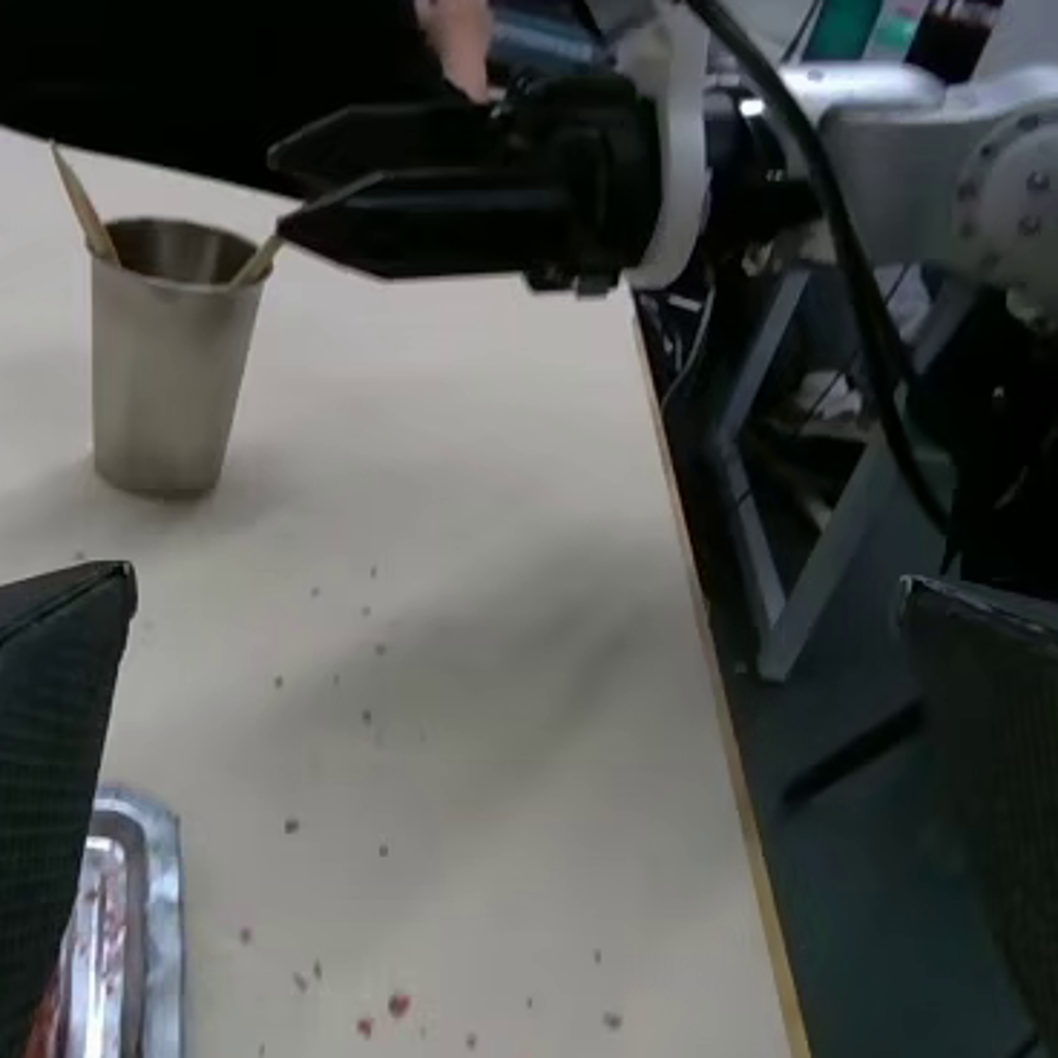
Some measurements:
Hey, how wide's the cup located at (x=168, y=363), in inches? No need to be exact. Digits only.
2
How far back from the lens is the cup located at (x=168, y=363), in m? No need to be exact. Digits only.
0.37
